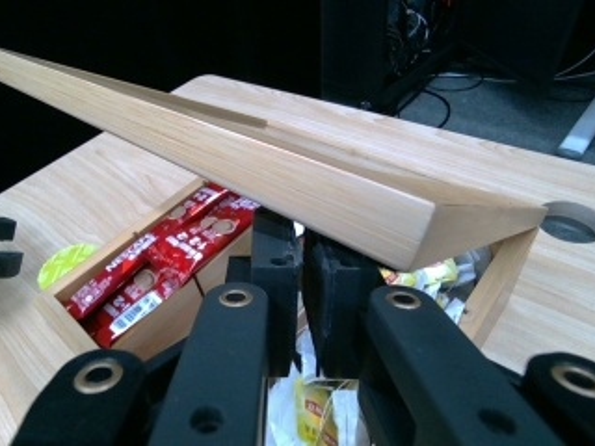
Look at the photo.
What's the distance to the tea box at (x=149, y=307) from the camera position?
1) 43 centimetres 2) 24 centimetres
2
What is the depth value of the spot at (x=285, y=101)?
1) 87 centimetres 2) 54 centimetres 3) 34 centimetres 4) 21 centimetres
2
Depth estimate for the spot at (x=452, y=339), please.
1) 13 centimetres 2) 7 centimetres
2
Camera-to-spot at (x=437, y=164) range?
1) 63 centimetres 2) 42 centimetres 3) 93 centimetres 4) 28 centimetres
2
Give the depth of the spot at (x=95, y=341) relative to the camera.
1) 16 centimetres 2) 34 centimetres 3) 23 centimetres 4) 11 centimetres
3
